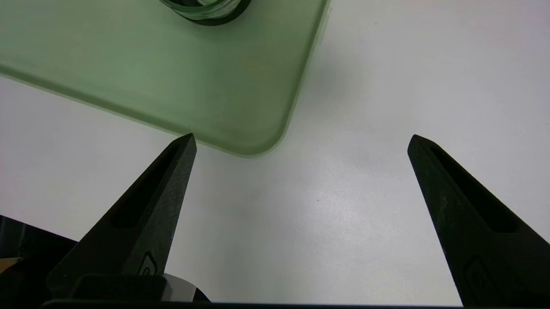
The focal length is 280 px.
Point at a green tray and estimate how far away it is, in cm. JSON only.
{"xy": [178, 74], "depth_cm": 24.5}
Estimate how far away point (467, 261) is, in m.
0.08
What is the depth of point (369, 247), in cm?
26.2
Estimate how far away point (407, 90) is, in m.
0.24
